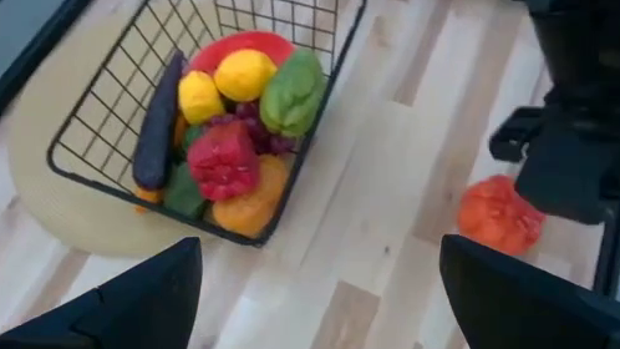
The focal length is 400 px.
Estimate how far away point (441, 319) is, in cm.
40.1
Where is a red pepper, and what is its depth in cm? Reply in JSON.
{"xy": [223, 160], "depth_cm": 36.4}
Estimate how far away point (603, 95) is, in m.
0.240
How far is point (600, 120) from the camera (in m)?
0.249
